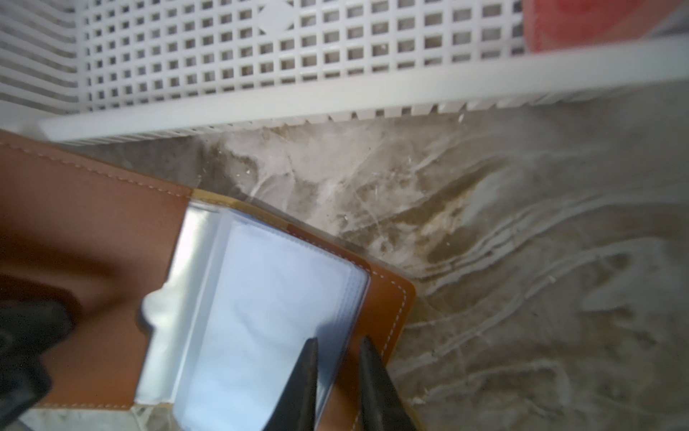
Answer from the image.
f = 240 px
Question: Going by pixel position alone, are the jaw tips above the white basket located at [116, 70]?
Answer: no

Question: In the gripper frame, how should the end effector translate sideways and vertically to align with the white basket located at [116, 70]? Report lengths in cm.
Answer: left 11.1 cm, then up 9.3 cm

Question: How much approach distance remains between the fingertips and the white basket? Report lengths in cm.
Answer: 7.9 cm

